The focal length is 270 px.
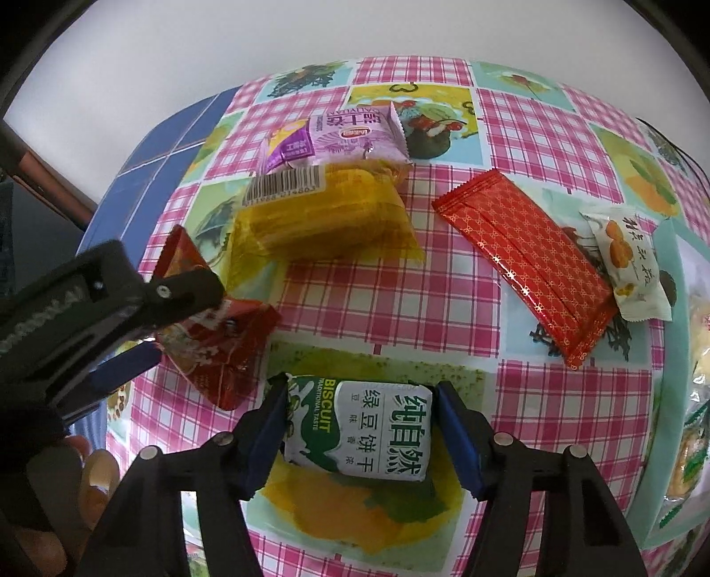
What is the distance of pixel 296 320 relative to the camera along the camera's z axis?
145mm

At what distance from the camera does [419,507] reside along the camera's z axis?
106 mm

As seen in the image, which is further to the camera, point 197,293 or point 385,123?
point 385,123

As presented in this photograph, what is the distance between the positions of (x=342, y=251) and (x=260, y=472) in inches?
4.46

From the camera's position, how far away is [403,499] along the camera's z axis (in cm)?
10.9

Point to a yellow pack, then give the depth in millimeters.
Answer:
[324,222], 123 millimeters

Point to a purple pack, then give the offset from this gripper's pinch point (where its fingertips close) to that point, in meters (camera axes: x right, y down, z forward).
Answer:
[337, 138], offset (-0.014, -0.139, 0.008)

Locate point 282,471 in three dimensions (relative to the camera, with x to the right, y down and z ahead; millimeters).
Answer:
(-41, 83, 123)

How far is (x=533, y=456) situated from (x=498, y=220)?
12.0cm

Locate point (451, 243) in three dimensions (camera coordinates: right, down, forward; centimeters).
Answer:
(5.1, -3.8, 14.3)

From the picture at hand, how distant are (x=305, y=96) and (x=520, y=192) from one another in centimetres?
23.0

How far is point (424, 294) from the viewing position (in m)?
0.137

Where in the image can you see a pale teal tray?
(674, 355)

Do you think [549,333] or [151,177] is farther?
[151,177]

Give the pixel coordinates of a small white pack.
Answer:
[630, 266]

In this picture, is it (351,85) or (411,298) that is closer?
(411,298)

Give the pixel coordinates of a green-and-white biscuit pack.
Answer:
(359, 431)

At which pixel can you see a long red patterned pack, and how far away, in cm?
[523,262], 12.2 cm

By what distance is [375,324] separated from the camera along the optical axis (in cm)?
13.7

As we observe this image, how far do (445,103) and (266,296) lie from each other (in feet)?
0.698

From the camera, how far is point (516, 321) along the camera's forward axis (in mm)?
124

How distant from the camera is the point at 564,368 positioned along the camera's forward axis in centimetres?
11.2

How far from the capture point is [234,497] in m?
0.051
